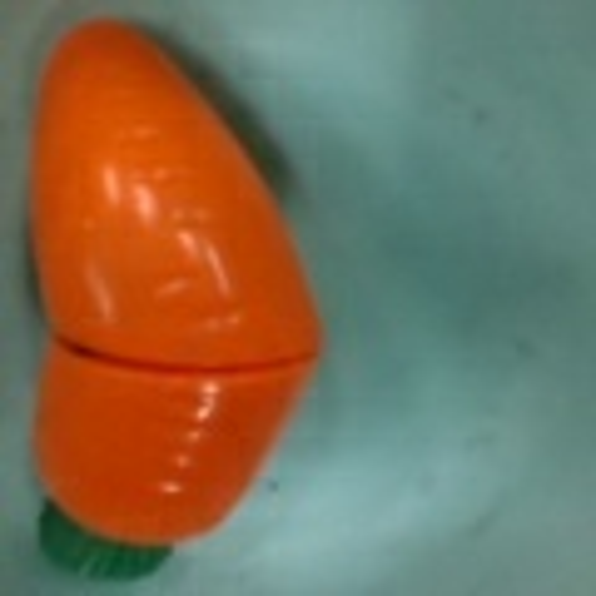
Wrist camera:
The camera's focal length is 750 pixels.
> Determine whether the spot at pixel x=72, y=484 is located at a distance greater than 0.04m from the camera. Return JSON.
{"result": true}
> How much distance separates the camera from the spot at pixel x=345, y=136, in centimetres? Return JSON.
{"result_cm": 11}
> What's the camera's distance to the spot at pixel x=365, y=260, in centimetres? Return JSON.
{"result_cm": 12}
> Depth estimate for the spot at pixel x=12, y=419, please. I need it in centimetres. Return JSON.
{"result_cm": 12}
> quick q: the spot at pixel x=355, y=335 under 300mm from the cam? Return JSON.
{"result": true}
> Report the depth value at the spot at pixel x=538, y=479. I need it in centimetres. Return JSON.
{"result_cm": 12}
